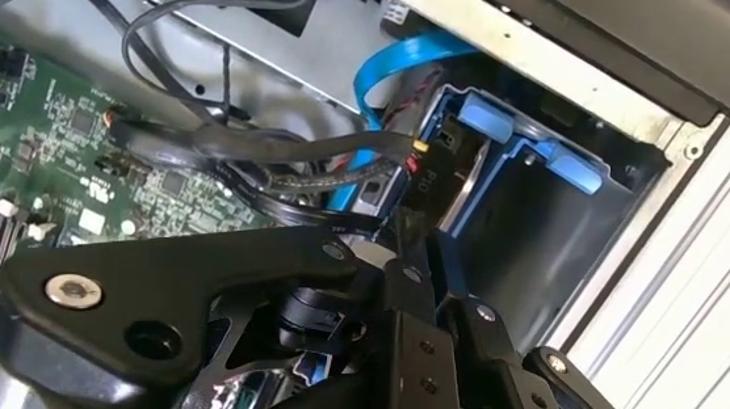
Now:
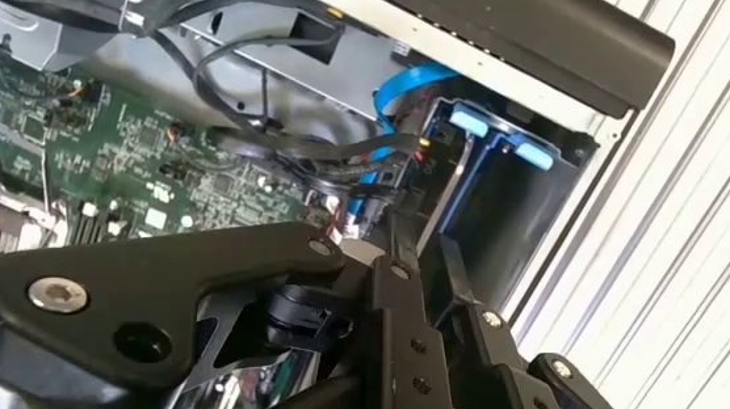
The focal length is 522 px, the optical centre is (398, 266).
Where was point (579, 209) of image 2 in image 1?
[634, 250]
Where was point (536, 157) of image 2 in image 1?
[577, 176]
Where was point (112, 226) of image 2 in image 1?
[33, 228]
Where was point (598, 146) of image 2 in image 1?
[668, 164]
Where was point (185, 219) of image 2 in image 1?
[126, 224]
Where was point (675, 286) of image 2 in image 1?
[709, 327]
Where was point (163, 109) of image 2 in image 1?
[102, 89]
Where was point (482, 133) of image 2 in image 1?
[503, 137]
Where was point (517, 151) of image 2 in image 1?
[551, 166]
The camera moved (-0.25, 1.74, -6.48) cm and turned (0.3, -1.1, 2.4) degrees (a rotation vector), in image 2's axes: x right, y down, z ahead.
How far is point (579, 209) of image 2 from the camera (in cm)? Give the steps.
Same point in image 1: (634, 250)
Lens distortion: small
Corrected for the turn = (634, 250) rotated by (-0.3, 1.1, -2.4) degrees = (645, 242)
Disparity in x = 645 - 579 = 66 px
Pixels from centre = 645 - 398 = 247 px
Depth = (focal length * move right - pixels from centre * move ahead) / disparity = (522 * (-0.25) - 247 * (-6.48)) / 66 = (-130.5 - (-1600.56)) / 66 = 1470.06 / 66 = 22.3 cm
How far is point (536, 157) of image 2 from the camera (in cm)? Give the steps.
Same point in image 1: (577, 176)
Lens distortion: small
Corrected for the turn = (577, 176) rotated by (-0.3, 1.1, -2.4) degrees = (584, 171)
Disparity in x = 584 - 536 = 48 px
Pixels from centre = 584 - 398 = 186 px
Depth = (focal length * move right - pixels from centre * move ahead) / disparity = (522 * (-0.25) - 186 * (-6.48)) / 48 = (-130.5 - (-1205.28)) / 48 = 1074.78 / 48 = 22.4 cm
